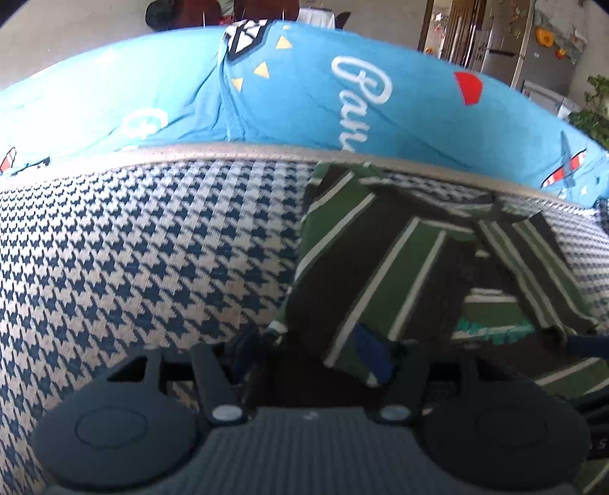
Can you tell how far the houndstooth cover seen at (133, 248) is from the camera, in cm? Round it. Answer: In camera coordinates, the houndstooth cover seen at (133, 248) has a depth of 21 centimetres.
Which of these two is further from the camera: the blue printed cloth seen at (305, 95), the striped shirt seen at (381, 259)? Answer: Of the pair the blue printed cloth seen at (305, 95) and the striped shirt seen at (381, 259), the one farther out is the blue printed cloth.
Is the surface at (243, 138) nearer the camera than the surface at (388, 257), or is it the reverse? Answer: Comparing how far the surface at (243, 138) and the surface at (388, 257) are from the camera, the nearer is the surface at (388, 257).
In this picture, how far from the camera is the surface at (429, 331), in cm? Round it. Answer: Seen from the camera, the surface at (429, 331) lies at a depth of 18 centimetres.
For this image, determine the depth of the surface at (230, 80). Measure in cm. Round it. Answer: The camera depth at the surface at (230, 80) is 28 centimetres.
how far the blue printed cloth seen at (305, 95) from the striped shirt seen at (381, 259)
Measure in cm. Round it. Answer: The Euclidean distance from the blue printed cloth seen at (305, 95) to the striped shirt seen at (381, 259) measures 23 centimetres.
